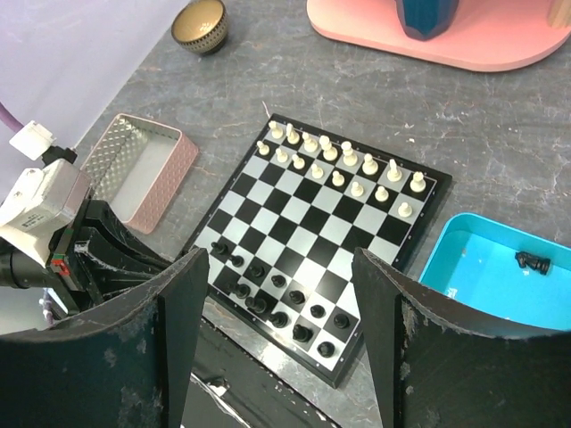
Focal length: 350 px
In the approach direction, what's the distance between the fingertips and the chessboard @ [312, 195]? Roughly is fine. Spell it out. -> Twenty-four centimetres.
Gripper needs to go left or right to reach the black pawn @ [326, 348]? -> Right.
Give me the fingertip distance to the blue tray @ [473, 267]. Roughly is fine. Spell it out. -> Thirty-two centimetres.
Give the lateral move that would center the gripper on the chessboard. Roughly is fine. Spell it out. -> Right: four centimetres.
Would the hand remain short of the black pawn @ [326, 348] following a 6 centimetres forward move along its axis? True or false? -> False.
